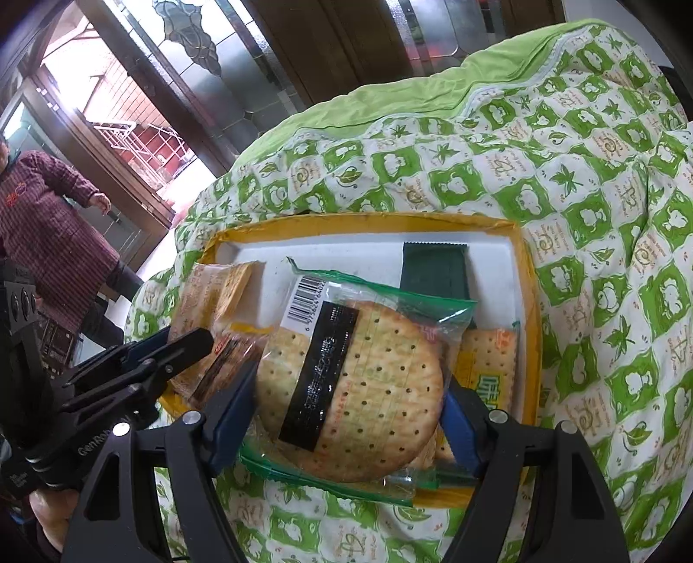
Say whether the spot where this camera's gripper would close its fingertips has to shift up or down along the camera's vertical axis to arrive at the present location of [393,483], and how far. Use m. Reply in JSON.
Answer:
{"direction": "down", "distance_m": 0.043}

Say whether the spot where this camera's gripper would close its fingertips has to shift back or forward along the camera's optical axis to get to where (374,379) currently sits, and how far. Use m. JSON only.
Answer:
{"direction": "back", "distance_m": 0.037}

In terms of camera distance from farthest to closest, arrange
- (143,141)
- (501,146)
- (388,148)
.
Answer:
(143,141)
(388,148)
(501,146)

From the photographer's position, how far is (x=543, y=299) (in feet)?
0.512

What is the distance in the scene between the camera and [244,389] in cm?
9.0

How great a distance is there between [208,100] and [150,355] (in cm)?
118.8

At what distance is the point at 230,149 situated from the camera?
1.058m

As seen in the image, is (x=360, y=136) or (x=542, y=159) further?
(x=360, y=136)

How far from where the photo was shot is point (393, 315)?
3.91 inches

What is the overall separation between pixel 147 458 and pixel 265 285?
0.685ft

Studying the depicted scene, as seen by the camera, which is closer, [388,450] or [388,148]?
[388,450]

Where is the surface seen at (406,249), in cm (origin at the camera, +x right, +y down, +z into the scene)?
(5.0, -3.4, 21.2)

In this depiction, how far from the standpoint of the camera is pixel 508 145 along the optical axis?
0.183m

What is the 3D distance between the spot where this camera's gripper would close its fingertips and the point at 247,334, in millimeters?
108

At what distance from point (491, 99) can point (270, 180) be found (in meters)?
0.294

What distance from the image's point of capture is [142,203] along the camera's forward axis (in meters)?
1.417

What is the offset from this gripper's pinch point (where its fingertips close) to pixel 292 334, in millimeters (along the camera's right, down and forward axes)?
(-22, -19, -26)

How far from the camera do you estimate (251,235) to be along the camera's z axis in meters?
0.258

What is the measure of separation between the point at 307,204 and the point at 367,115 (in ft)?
0.717

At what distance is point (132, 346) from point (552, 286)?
30.6 centimetres

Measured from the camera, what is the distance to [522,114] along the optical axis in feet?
0.714

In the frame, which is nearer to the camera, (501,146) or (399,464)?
(399,464)

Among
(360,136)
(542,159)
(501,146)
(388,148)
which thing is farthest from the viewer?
(360,136)

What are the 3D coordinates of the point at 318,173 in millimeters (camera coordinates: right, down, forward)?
(-26, -119, 252)

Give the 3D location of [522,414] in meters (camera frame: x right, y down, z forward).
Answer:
(0.102, 0.071, 0.116)

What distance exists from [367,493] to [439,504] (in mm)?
53

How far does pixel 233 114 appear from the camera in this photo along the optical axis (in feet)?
2.880
